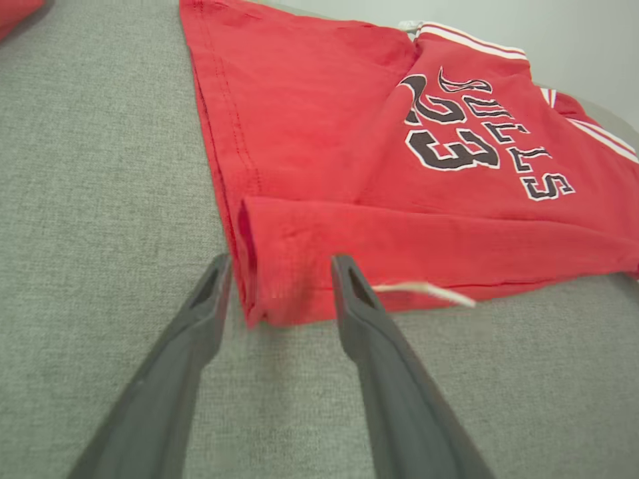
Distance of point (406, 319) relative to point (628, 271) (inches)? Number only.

7.5

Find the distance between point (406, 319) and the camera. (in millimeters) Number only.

160

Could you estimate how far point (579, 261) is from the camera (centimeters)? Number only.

22.2

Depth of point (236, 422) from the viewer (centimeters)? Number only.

11.5

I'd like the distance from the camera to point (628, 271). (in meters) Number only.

0.244

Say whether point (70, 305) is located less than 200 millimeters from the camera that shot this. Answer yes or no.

yes

